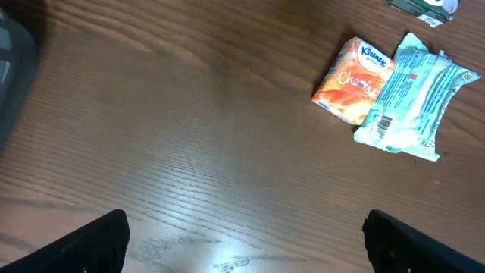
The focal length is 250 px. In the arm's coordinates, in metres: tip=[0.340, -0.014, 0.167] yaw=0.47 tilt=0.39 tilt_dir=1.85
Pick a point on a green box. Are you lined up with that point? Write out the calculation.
Green box: pixel (435, 11)
Going straight down, the gripper lands at: (229, 156)
Offset right in the picture: about 0.208 m
Offset up in the picture: about 0.153 m
Picture right, in the arm's axes = (cos(yaw), sin(yaw)) = (cos(0.47), sin(0.47)) = (0.892, 0.453)
Picture up, in the arm's axes = (-sin(yaw), cos(yaw)) = (-0.453, 0.892)
Move = offset right * picture right + offset up * picture up = 0.208 * (0.892, 0.453) + 0.153 * (-0.453, 0.892) = (0.116, 0.231) m
Target = tip + move = (0.340, -0.014) + (0.116, 0.231) = (0.456, 0.217) m
Distance to move = sqrt(0.116^2 + 0.231^2) = 0.258 m
Lined up (within 0.02 m)? 0.258 >= 0.02, so no
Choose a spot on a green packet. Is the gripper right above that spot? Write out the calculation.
Green packet: pixel (398, 129)
Going straight down, the gripper lands at: (229, 156)
Offset right in the picture: about 0.170 m
Offset up in the picture: about 0.032 m
Picture right, in the arm's axes = (cos(yaw), sin(yaw)) = (cos(0.47), sin(0.47)) = (0.892, 0.453)
Picture up, in the arm's axes = (-sin(yaw), cos(yaw)) = (-0.453, 0.892)
Move = offset right * picture right + offset up * picture up = 0.170 * (0.892, 0.453) + 0.032 * (-0.453, 0.892) = (0.137, 0.106) m
Target = tip + move = (0.340, -0.014) + (0.137, 0.106) = (0.477, 0.092) m
Distance to move = sqrt(0.137^2 + 0.106^2) = 0.173 m
Lined up (within 0.02 m)? 0.173 >= 0.02, so no
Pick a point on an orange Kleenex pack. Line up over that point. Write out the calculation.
Orange Kleenex pack: pixel (361, 71)
Going straight down, the gripper lands at: (229, 156)
Offset right in the picture: about 0.127 m
Offset up in the picture: about 0.089 m
Picture right, in the arm's axes = (cos(yaw), sin(yaw)) = (cos(0.47), sin(0.47)) = (0.892, 0.453)
Picture up, in the arm's axes = (-sin(yaw), cos(yaw)) = (-0.453, 0.892)
Move = offset right * picture right + offset up * picture up = 0.127 * (0.892, 0.453) + 0.089 * (-0.453, 0.892) = (0.073, 0.137) m
Target = tip + move = (0.340, -0.014) + (0.073, 0.137) = (0.413, 0.123) m
Distance to move = sqrt(0.073^2 + 0.137^2) = 0.155 m
Already lined up (within 0.02 m)? 0.155 >= 0.02, so no
